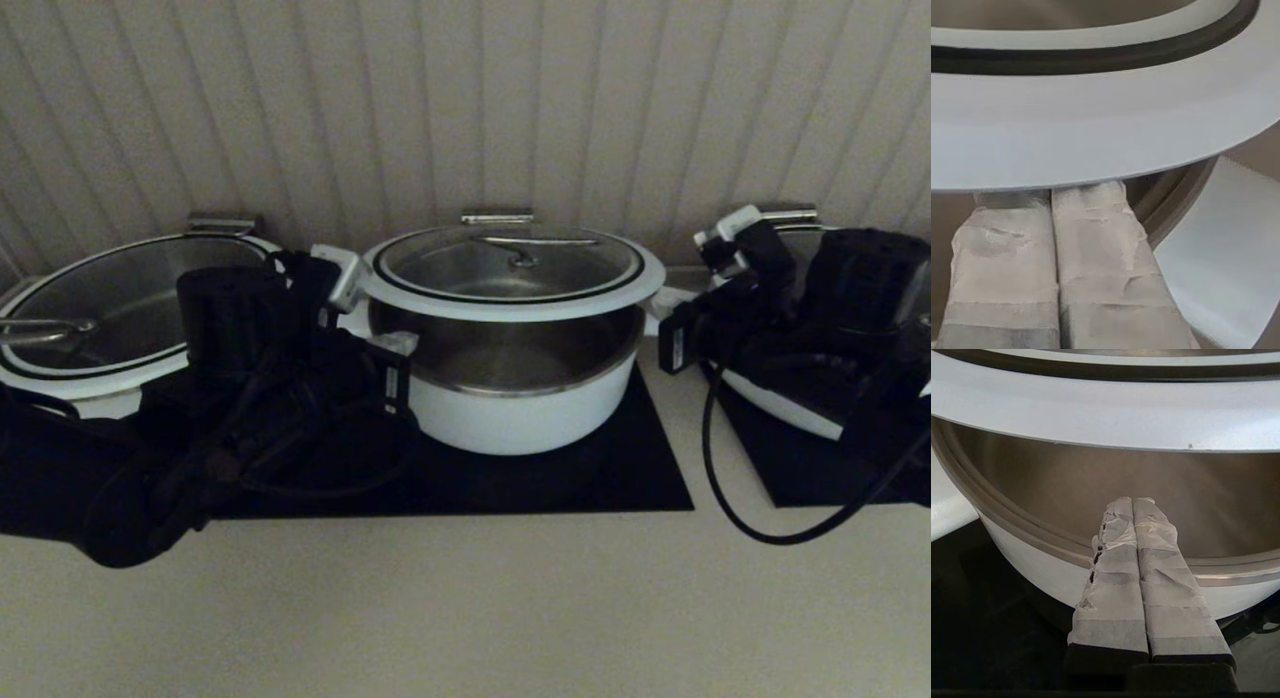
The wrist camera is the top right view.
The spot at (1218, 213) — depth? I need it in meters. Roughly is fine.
around 0.22 m

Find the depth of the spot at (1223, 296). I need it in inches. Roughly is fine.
around 8 in

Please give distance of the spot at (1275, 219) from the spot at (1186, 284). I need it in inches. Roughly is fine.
around 2 in

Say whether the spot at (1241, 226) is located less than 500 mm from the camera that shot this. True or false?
true

